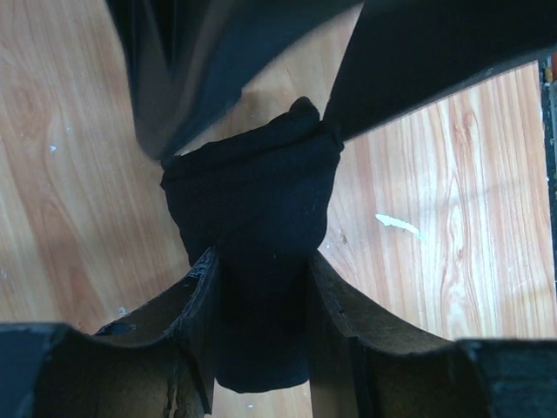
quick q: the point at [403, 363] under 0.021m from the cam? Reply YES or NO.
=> NO.
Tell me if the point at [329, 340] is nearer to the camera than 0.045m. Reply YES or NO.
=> NO.
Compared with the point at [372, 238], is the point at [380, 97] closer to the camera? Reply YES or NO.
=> YES.
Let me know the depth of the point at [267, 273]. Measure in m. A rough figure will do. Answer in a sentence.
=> Seen from the camera, the point at [267, 273] lies at a depth of 0.13m.
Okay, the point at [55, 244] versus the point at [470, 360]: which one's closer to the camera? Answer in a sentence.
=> Of the two, the point at [55, 244] and the point at [470, 360], the one nearest the camera is the point at [470, 360].
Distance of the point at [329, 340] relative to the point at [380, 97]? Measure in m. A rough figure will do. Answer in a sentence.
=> Going straight from the point at [380, 97] to the point at [329, 340] covers 0.09m.
